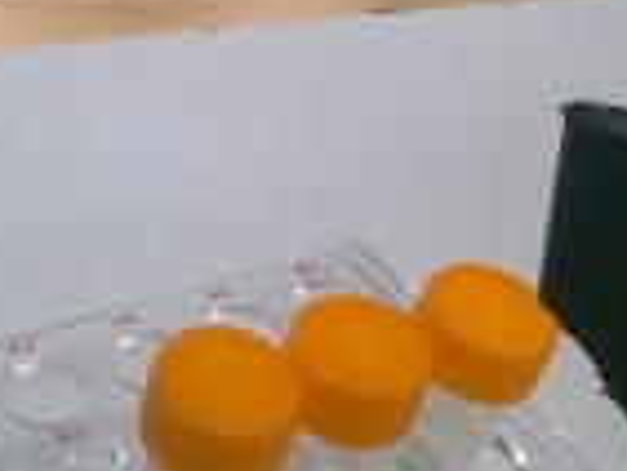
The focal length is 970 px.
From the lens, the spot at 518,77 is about 50.8 cm away.
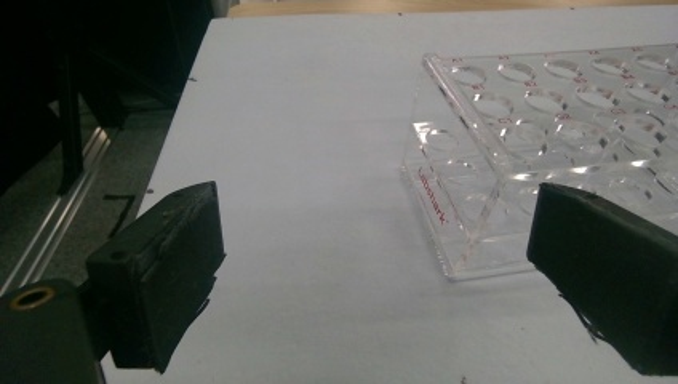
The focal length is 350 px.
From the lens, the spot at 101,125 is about 127.4 cm away.
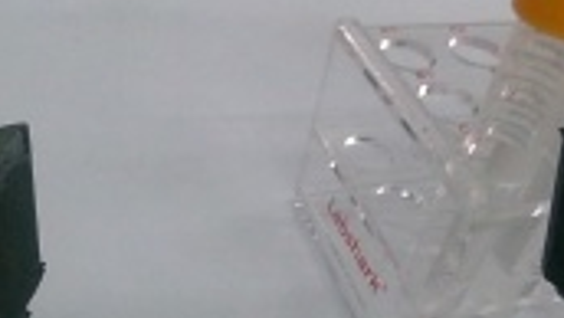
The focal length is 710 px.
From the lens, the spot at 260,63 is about 32.4 cm away.
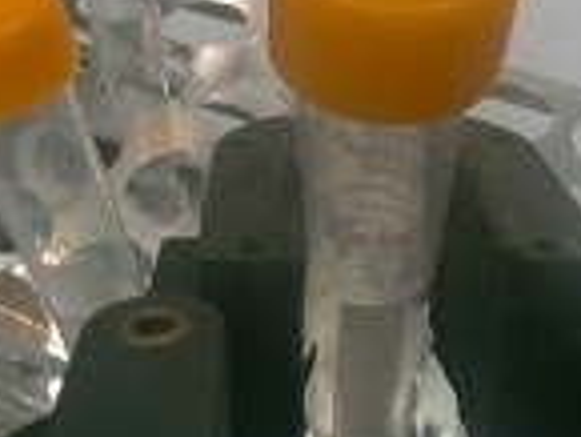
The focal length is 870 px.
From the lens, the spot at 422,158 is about 7.2 cm away.
